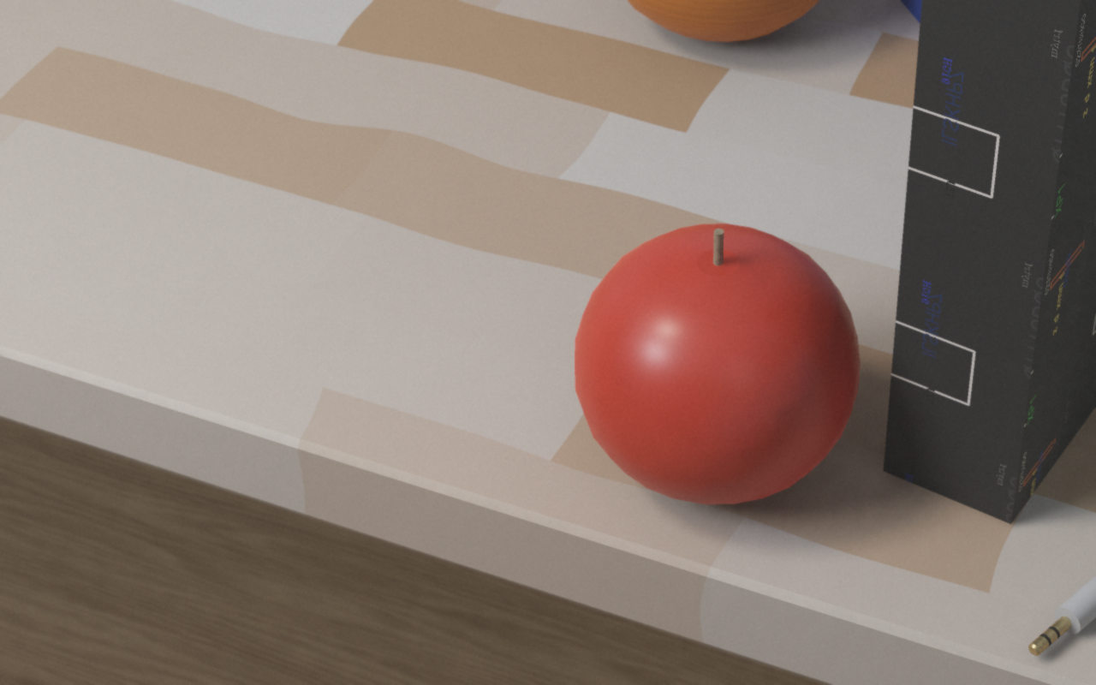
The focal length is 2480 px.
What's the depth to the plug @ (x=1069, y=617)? about 62.2 cm
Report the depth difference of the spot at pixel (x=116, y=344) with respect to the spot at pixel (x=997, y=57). about 15.2 cm
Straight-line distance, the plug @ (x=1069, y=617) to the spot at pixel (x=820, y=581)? about 6.3 cm
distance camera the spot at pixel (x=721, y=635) about 65.8 cm
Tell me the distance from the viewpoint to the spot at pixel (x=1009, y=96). about 57.1 cm
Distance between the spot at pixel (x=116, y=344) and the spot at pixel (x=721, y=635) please about 19.7 cm
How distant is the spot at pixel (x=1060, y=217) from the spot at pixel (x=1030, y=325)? about 3.1 cm
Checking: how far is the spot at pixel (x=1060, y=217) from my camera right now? about 59.1 cm
